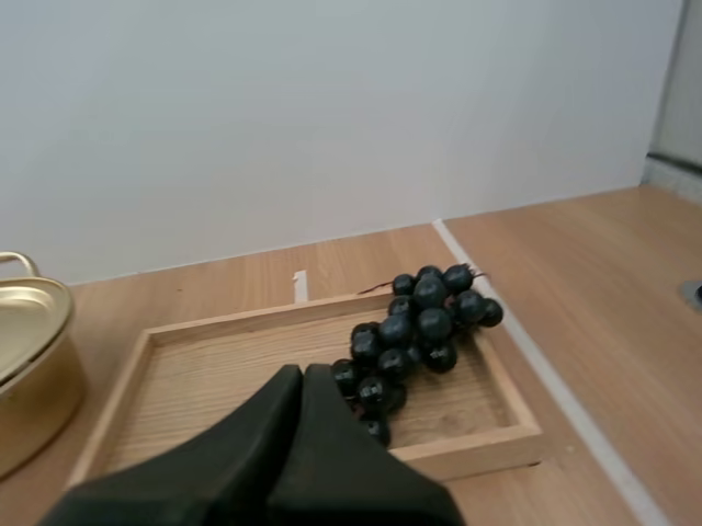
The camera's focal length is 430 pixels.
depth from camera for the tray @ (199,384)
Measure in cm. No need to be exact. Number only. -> 31
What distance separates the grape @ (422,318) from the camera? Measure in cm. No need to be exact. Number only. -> 26
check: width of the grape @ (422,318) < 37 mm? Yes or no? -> Yes.
